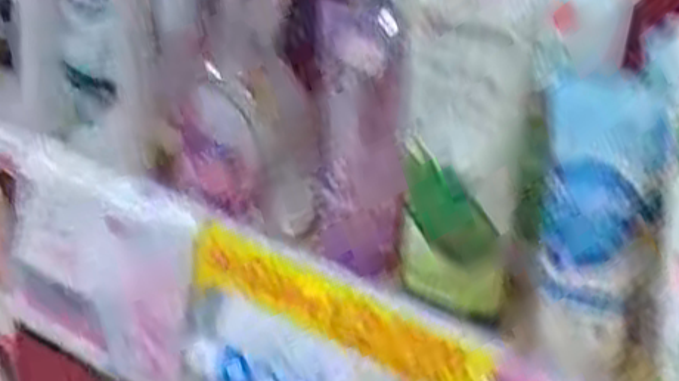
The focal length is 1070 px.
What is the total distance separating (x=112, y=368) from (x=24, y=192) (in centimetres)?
9.1

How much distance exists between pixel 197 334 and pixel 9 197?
0.145 m

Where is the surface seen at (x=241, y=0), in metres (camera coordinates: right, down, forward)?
(-0.052, -0.101, 0.567)

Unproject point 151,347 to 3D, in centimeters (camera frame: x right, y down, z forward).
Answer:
(-7.4, 6.1, 42.7)

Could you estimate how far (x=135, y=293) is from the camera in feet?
1.406

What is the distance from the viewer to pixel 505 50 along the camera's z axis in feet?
1.447

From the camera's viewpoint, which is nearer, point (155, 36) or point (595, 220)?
point (595, 220)

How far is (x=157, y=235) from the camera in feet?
1.379

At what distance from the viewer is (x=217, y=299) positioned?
0.379 meters

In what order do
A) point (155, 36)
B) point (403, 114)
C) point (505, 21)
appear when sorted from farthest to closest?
point (155, 36), point (403, 114), point (505, 21)

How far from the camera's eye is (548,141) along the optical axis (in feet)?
1.437

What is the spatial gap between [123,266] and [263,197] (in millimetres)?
142

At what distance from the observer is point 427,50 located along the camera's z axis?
452mm

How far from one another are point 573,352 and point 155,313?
17.1 cm

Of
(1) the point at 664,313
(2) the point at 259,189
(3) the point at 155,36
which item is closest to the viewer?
(1) the point at 664,313

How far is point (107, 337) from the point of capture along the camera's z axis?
0.439 metres

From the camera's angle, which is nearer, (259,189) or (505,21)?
(505,21)

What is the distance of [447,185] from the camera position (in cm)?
46.7

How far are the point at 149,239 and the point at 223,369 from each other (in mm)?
64

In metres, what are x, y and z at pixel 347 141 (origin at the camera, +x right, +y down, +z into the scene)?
(0.004, -0.024, 0.512)

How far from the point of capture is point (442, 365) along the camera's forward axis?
32.6 cm

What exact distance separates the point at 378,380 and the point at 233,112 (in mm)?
259

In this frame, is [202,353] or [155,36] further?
[155,36]
